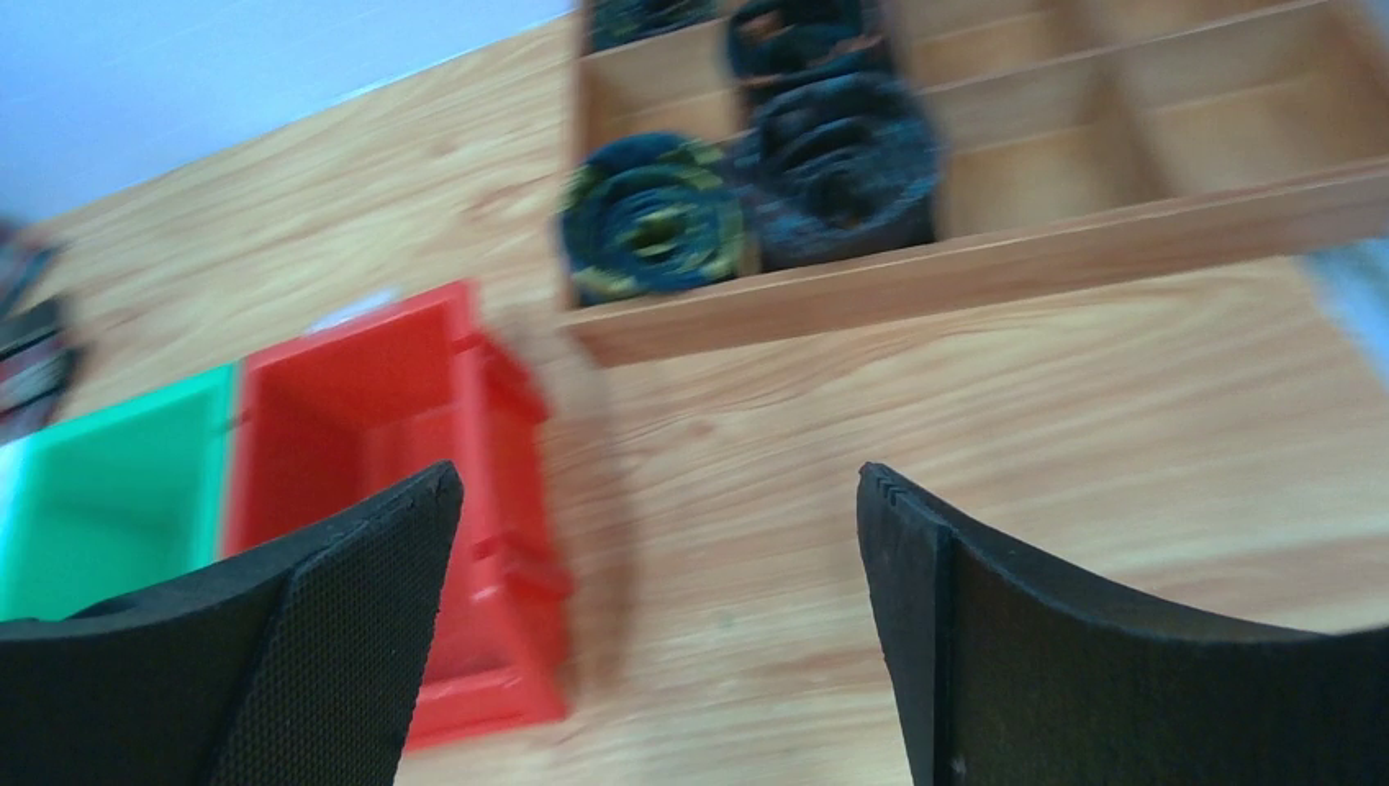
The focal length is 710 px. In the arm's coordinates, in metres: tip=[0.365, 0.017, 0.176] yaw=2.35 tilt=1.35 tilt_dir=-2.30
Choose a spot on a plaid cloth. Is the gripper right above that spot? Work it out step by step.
Plaid cloth: pixel (836, 156)
Spot straight below the gripper: (782, 611)
Error right in the picture: about 0.043 m
Error up in the picture: about 0.176 m
Picture right, in the arm's axes = (cos(yaw), sin(yaw)) = (cos(2.35), sin(2.35)) = (-0.703, 0.711)
Picture up, in the arm's axes = (-sin(yaw), cos(yaw)) = (-0.711, -0.703)
Move = error right * picture right + error up * picture up = 0.043 * (-0.703, 0.711) + 0.176 * (-0.711, -0.703) = (-0.155, -0.093) m
Goal = tip + move = (0.365, 0.017) + (-0.155, -0.093) = (0.210, -0.076) m
Distance to move = sqrt((-0.155)^2 + (-0.093)^2) = 0.181 m
Lined up (within 0.02 m)? 0.181 >= 0.02, so no
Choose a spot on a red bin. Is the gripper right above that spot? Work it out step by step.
Red bin: pixel (392, 393)
Spot straight below the gripper: (782, 611)
Error right in the picture: about -0.185 m
Error up in the picture: about 0.106 m
Picture right, in the arm's axes = (cos(yaw), sin(yaw)) = (cos(2.35), sin(2.35)) = (-0.703, 0.711)
Picture up, in the arm's axes = (-sin(yaw), cos(yaw)) = (-0.711, -0.703)
Move = error right * picture right + error up * picture up = -0.185 * (-0.703, 0.711) + 0.106 * (-0.711, -0.703) = (0.055, -0.206) m
Goal = tip + move = (0.365, 0.017) + (0.055, -0.206) = (0.420, -0.189) m
Distance to move = sqrt(0.055^2 + (-0.206)^2) = 0.213 m
Lined up (within 0.02 m)? 0.213 >= 0.02, so no
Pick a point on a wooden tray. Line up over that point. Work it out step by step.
Wooden tray: pixel (1165, 126)
Spot straight below the gripper: (782, 611)
Error right in the picture: about 0.188 m
Error up in the picture: about 0.197 m
Picture right, in the arm's axes = (cos(yaw), sin(yaw)) = (cos(2.35), sin(2.35)) = (-0.703, 0.711)
Picture up, in the arm's axes = (-sin(yaw), cos(yaw)) = (-0.711, -0.703)
Move = error right * picture right + error up * picture up = 0.188 * (-0.703, 0.711) + 0.197 * (-0.711, -0.703) = (-0.272, -0.005) m
Goal = tip + move = (0.365, 0.017) + (-0.272, -0.005) = (0.093, 0.012) m
Distance to move = sqrt((-0.272)^2 + (-0.005)^2) = 0.272 m
Lined up already (within 0.02 m)? 0.272 >= 0.02, so no
